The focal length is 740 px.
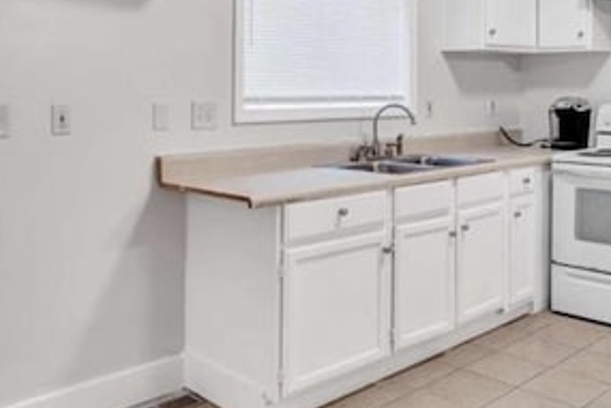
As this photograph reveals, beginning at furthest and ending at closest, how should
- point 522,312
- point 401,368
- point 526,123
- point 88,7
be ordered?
point 526,123 > point 522,312 > point 401,368 > point 88,7

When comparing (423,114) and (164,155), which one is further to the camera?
(423,114)

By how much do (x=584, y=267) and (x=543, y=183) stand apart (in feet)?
1.59

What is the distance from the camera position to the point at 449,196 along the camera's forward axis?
3260mm

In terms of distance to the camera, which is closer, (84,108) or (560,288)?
(84,108)

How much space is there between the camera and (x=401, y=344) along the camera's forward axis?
10.3 feet

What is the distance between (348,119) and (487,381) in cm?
139

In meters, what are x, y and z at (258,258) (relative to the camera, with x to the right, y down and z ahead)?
(-0.16, 0.19, 2.73)

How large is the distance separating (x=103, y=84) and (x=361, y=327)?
4.41 ft

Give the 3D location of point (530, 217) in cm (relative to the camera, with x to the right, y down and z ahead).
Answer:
(119, 7, 381)

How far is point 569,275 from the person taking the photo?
3898 mm

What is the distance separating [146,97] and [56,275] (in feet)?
2.37

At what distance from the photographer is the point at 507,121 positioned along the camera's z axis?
4.59 meters

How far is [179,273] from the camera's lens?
10.2 ft

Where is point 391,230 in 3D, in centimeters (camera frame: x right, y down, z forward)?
(35, 10, 301)

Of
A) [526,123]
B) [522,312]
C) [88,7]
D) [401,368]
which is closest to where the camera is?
[88,7]

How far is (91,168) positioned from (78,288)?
1.44 ft

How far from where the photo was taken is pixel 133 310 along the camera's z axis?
300 centimetres

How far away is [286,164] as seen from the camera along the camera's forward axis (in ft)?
10.9

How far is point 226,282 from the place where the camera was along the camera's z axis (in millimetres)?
2909

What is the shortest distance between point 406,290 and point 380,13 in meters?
1.55

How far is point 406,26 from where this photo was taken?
3.95 metres

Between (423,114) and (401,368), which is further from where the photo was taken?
(423,114)
